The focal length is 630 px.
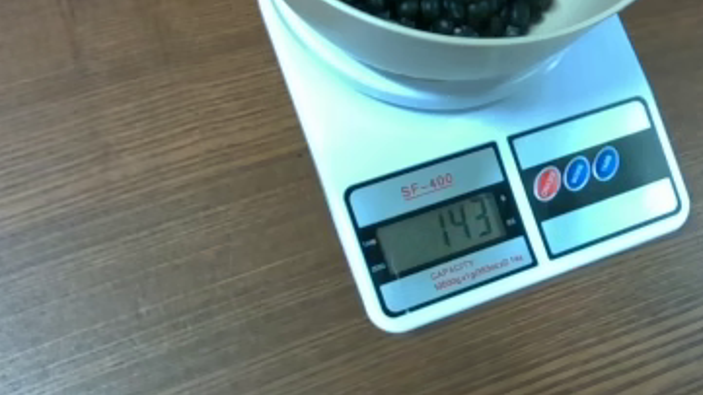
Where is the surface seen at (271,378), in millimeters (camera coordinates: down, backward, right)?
(74, -260, -32)

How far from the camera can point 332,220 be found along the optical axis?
27.7 centimetres

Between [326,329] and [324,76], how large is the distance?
0.105 meters

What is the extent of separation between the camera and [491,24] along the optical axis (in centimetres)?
24.5

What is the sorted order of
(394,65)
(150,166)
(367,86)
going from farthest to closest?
(150,166)
(367,86)
(394,65)

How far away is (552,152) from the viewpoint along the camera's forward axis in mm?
264

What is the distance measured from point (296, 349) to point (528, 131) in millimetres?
134

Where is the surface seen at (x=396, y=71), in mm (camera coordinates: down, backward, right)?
(-44, -225, 16)

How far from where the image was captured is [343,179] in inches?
10.21

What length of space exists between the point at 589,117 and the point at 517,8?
58 millimetres

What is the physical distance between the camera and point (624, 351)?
0.263 m

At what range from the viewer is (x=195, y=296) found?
26.9cm

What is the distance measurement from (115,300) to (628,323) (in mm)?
218

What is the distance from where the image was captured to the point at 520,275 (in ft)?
0.840

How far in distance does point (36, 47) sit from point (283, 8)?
0.112 metres

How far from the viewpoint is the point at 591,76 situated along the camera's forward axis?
27.1 cm

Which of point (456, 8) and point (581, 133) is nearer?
point (456, 8)

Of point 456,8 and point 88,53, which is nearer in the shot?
point 456,8

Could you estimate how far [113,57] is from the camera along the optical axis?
0.973 ft

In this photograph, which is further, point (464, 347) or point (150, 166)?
point (150, 166)

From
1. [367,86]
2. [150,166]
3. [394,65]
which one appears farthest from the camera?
[150,166]

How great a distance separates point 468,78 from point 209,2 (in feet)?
0.453

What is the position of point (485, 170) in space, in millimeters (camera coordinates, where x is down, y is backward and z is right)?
(-11, -262, 57)
